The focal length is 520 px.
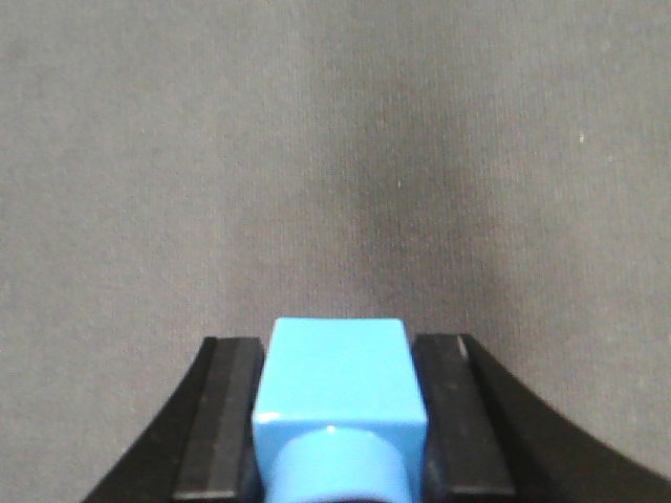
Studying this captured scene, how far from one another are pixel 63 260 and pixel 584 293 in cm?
25.9

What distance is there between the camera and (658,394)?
0.737 ft

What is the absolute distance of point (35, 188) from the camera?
0.288 m

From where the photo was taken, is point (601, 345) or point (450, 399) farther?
point (601, 345)

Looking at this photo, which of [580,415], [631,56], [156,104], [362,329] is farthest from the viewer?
[156,104]

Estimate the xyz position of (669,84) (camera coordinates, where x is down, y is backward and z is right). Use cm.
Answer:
(-7.2, -25.0, 16.0)

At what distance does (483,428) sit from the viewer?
0.271 ft

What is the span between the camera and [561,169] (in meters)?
0.247

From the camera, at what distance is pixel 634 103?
0.249m

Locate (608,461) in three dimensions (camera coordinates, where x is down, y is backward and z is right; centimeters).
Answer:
(3.0, -6.9, 3.6)

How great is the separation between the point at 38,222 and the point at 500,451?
0.913ft

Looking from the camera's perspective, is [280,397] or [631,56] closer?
[280,397]

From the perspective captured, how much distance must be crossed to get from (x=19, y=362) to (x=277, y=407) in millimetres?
243

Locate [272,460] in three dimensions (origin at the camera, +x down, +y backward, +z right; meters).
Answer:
(0.036, -0.083, -0.010)

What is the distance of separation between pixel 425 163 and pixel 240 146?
96 mm

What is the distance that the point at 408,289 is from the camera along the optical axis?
0.248m

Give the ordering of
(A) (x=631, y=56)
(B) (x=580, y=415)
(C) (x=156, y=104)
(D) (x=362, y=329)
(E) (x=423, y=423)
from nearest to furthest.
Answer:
(E) (x=423, y=423)
(D) (x=362, y=329)
(B) (x=580, y=415)
(A) (x=631, y=56)
(C) (x=156, y=104)

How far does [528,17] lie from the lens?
26.1 cm

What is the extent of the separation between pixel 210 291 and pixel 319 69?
0.128 m

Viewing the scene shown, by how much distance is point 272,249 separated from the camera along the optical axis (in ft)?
0.856

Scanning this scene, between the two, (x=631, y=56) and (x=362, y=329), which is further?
(x=631, y=56)

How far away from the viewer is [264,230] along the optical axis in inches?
10.37

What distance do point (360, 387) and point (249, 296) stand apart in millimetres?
178
